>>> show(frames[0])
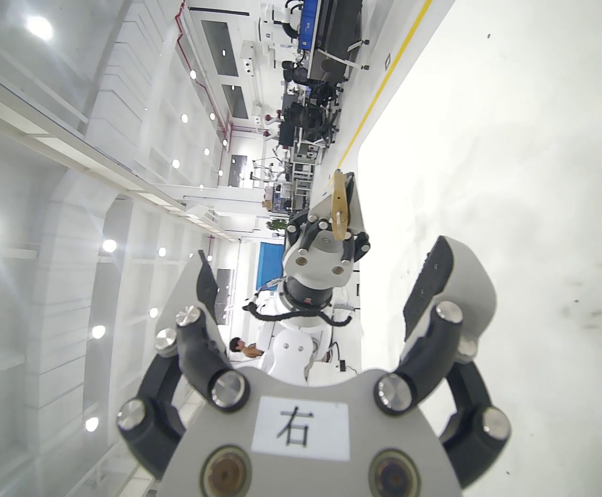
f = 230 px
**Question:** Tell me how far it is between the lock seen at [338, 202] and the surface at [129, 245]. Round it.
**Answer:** 430 centimeters

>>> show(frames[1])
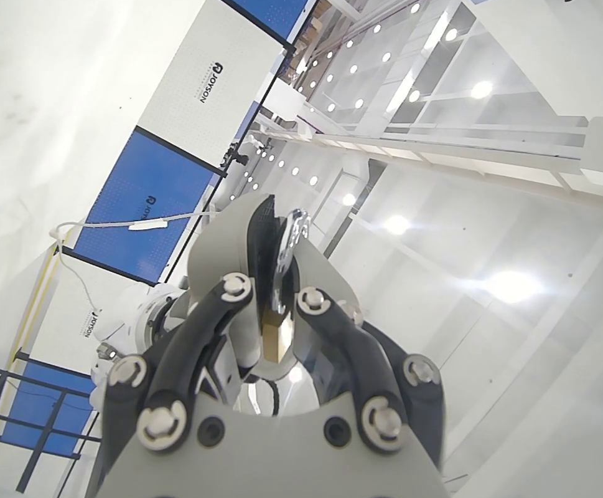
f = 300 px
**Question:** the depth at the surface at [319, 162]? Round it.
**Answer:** 640 centimeters

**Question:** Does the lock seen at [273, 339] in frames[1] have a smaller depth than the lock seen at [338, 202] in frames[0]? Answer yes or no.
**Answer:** yes

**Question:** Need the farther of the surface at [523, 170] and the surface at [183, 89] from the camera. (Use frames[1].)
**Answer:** the surface at [523, 170]

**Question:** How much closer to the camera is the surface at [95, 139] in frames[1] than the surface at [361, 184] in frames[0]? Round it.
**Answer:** 23 centimeters

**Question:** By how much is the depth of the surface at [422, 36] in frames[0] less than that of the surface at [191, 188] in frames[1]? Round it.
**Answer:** 151 centimeters

